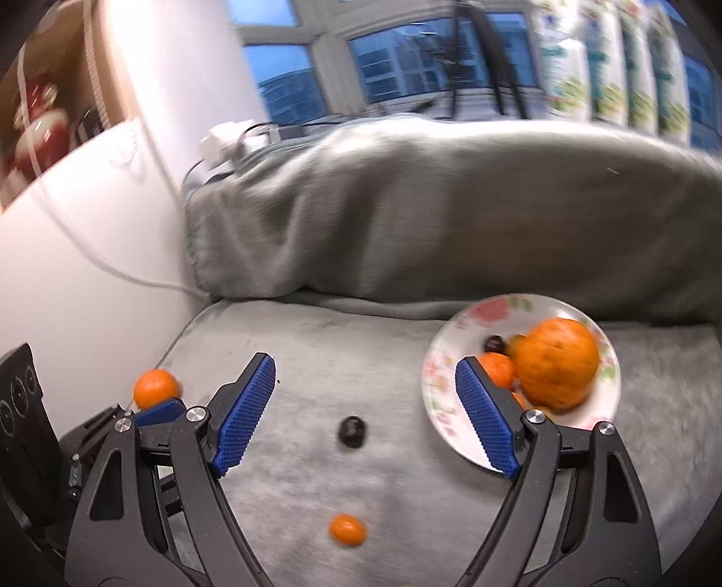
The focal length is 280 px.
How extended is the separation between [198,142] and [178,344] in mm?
380

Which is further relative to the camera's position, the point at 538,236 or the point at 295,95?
the point at 295,95

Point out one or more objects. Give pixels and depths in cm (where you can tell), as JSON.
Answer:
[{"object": "plate", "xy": [496, 312], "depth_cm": 25.2}, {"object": "dark fruit", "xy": [352, 431], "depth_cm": 20.9}, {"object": "cable", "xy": [90, 253]}]

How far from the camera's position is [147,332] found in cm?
37.2

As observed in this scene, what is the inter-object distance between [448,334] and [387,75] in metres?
0.944

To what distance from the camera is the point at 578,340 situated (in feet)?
0.487

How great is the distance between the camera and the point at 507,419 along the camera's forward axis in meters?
0.068

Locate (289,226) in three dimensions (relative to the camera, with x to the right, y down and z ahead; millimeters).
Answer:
(-83, -66, 302)

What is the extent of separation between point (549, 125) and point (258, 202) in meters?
0.298

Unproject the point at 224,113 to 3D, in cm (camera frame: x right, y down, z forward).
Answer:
(-29.3, -36.3, 45.1)

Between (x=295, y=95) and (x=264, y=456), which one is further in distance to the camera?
(x=295, y=95)

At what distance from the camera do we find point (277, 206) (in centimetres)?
28.7

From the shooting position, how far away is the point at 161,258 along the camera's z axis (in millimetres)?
394

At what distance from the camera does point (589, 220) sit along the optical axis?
0.553 ft

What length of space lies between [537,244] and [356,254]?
0.193m

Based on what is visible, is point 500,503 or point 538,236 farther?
point 538,236

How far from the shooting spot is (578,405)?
160 millimetres

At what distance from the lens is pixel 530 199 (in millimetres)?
184
